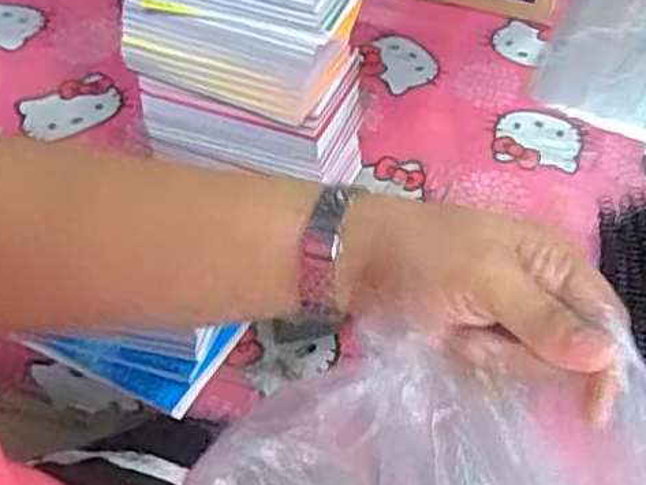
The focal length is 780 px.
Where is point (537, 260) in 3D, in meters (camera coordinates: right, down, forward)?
(0.085, 0.007, 0.297)

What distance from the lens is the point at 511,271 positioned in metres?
0.29

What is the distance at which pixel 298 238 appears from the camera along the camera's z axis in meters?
0.33

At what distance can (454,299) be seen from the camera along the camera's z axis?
11.46 inches

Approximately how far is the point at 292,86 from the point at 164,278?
0.21 metres

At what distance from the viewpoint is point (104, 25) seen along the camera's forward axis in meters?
0.77

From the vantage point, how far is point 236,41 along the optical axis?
19.82 inches

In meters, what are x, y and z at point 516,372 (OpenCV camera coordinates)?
(0.072, 0.048, 0.284)

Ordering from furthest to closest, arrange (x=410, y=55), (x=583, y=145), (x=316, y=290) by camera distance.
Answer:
(x=410, y=55) > (x=583, y=145) > (x=316, y=290)

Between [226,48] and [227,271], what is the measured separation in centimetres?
22.3

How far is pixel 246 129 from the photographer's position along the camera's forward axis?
21.69 inches

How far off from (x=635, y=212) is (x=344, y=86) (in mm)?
243

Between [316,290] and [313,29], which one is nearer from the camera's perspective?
[316,290]

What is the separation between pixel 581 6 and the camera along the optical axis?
77.9 cm

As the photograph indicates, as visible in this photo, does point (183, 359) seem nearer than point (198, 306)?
No

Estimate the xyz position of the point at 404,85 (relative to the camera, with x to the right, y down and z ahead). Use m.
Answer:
(0.077, -0.147, 0.715)

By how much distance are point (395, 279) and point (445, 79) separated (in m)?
0.45

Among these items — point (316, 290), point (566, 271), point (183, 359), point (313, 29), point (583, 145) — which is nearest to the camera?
point (566, 271)

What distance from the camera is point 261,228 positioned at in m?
0.33

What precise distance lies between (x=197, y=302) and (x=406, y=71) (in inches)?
17.32

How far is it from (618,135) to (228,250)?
45.7 centimetres

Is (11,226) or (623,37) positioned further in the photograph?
(623,37)

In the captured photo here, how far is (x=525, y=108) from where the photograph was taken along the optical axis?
0.69 m
